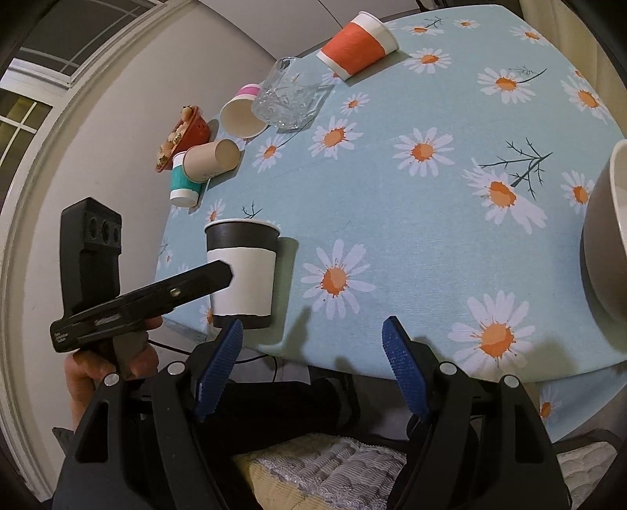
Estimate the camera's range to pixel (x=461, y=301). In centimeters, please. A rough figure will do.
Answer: Approximately 13 cm
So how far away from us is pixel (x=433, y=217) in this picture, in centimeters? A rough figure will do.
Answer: Approximately 16 cm
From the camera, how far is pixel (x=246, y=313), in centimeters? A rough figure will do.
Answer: Approximately 20 cm
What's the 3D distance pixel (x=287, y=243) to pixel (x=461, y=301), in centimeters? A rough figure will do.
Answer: Approximately 17 cm
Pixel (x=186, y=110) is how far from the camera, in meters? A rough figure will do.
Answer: Approximately 0.44 m
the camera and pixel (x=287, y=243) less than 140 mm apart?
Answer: No
